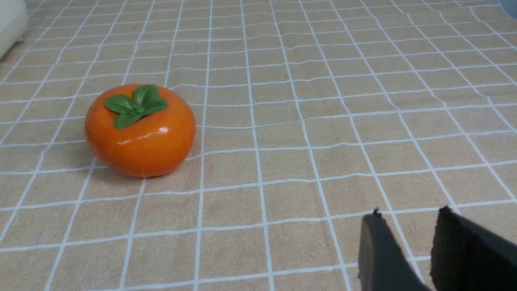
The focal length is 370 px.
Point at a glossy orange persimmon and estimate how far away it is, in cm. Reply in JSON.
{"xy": [139, 129], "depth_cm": 27.7}
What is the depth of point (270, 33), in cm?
50.5
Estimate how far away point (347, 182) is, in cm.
29.9
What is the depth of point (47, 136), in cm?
35.6
